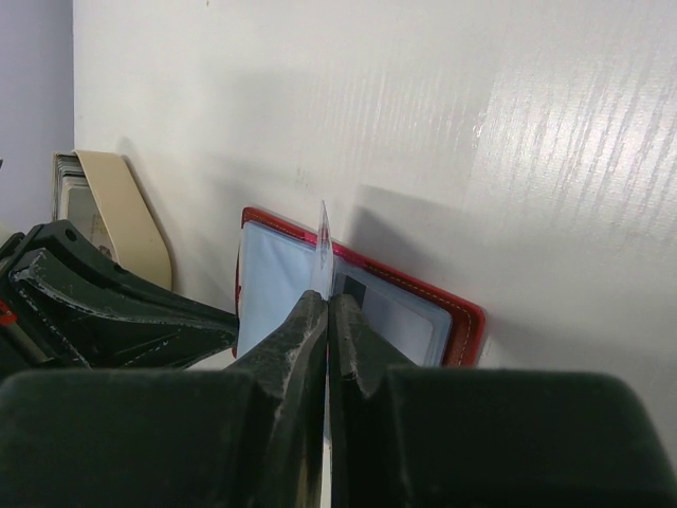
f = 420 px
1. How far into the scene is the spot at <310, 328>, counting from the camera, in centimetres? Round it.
Approx. 10 centimetres
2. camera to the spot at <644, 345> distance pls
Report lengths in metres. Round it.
Approx. 0.12 metres
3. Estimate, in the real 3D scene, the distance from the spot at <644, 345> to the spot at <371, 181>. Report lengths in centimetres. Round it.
Approx. 11 centimetres
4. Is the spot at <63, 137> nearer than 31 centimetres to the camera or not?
Nope
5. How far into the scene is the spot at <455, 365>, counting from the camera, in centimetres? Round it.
Approx. 16 centimetres
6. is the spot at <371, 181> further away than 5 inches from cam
Yep
